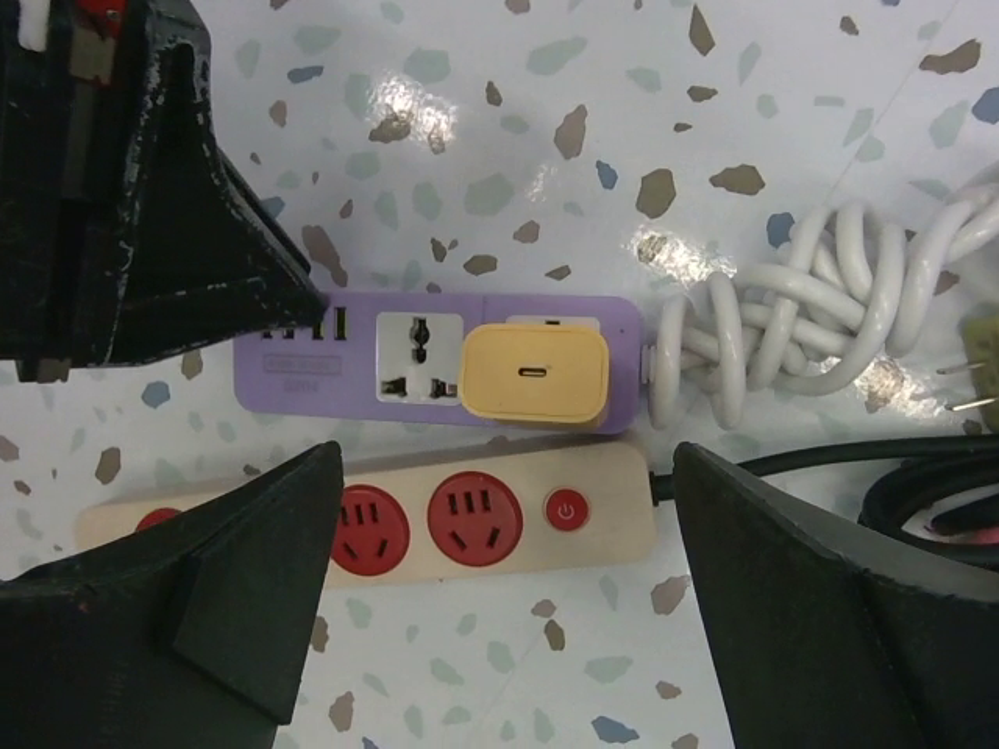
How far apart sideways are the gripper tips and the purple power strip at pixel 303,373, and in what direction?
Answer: Left: 7.9 cm
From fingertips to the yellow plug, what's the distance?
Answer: 3.3 cm
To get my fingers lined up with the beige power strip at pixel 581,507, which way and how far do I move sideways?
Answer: Right: 2.7 cm
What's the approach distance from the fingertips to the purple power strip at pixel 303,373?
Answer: 7.3 cm
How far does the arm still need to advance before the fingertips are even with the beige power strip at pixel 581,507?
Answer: 2.6 cm
